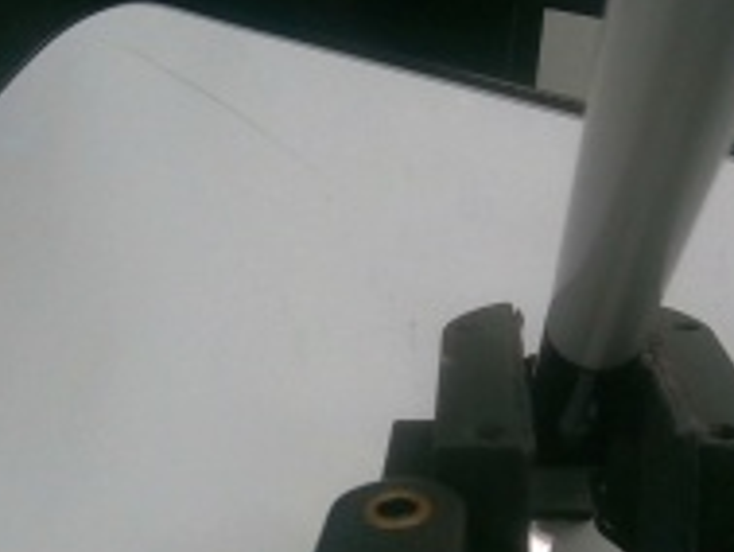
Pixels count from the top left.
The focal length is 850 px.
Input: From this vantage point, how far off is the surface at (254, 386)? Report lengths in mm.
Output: ~156 mm
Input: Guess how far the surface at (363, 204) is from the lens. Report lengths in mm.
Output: ~167 mm
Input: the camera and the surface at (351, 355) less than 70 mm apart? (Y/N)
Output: N
